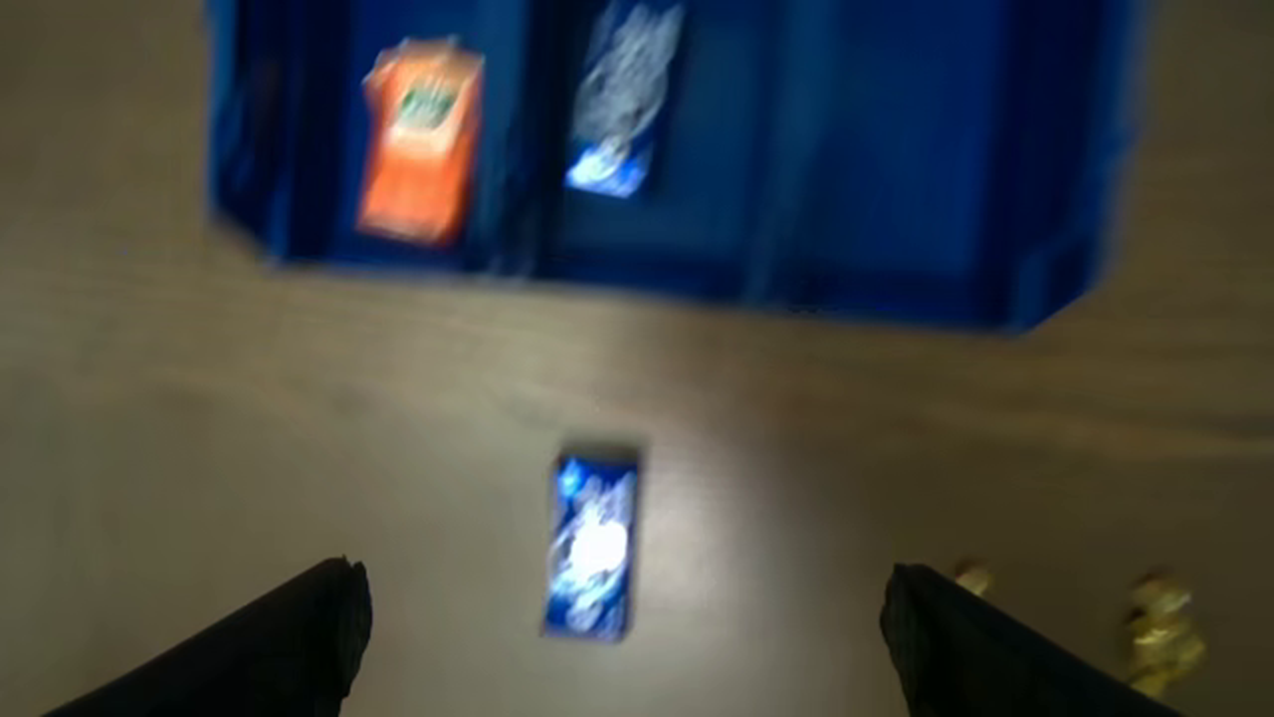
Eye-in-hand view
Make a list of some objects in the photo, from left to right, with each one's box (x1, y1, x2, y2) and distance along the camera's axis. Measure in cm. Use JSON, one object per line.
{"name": "blue plastic tray", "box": [209, 0, 1143, 331], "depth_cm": 27.6}
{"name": "orange snack packet", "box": [358, 40, 484, 247], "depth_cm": 24.0}
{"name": "blue snack packet", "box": [543, 454, 639, 641], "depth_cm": 27.4}
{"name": "blue snack packet", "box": [565, 0, 685, 197], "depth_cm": 26.1}
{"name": "gold wrapped candy", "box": [1127, 574, 1206, 699], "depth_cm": 28.8}

